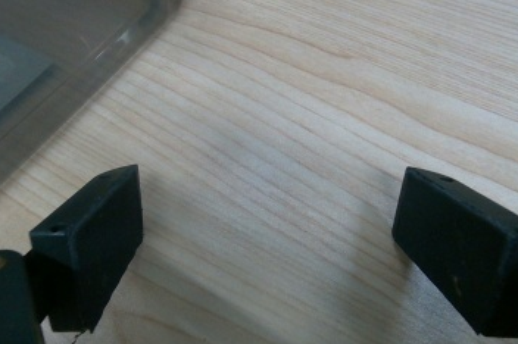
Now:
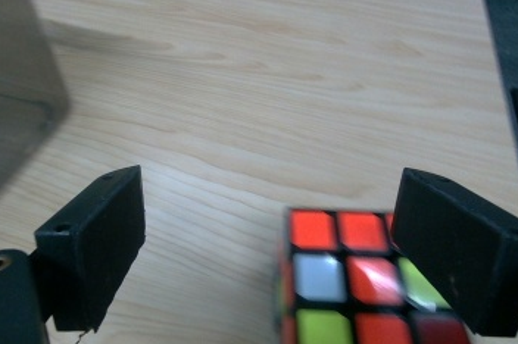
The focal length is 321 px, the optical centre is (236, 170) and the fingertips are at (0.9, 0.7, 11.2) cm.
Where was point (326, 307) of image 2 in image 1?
out of view
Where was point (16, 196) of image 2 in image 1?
[101, 121]
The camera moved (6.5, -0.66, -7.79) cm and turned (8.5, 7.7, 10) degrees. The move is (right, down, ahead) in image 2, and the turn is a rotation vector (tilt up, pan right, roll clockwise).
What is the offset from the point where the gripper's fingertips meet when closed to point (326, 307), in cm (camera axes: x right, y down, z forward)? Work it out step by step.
Same point in image 1: out of view, so can't triangulate
Depth by eye ≈ 10.3 cm
Right of the camera = (x - centre x) · depth / focal length = (326 - 236) · 10.3 / 321 = 2.9 cm
Down from the camera = (y - centre y) · depth / focal length = (307 - 170) · 10.3 / 321 = 4.4 cm
Offset = (right, down, depth) - fingertips = (2.9, 4.4, 10.3) - (0.9, 0.7, 11.2) = (2.0, 3.7, -0.9) cm
Between the fingers? no
